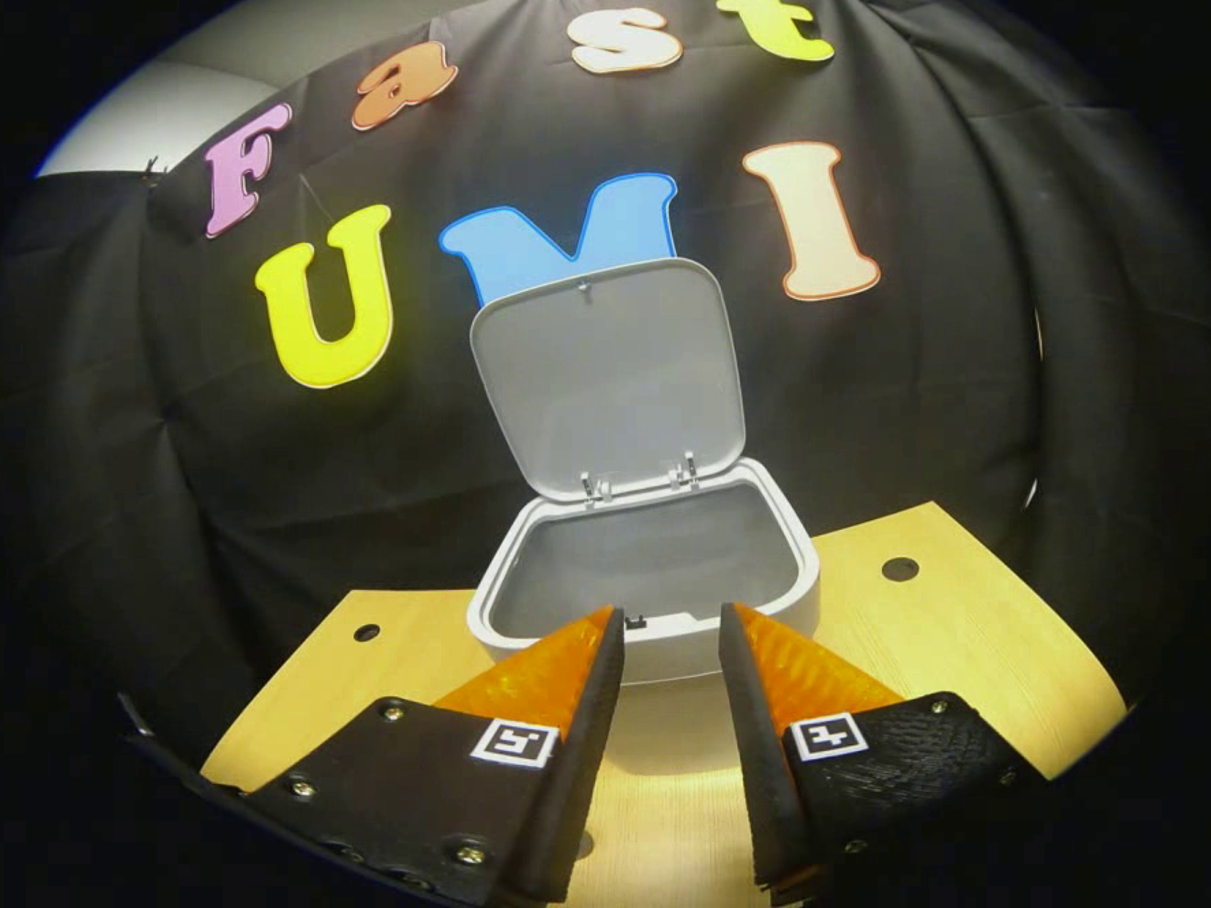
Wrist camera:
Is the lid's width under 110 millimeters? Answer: Nope
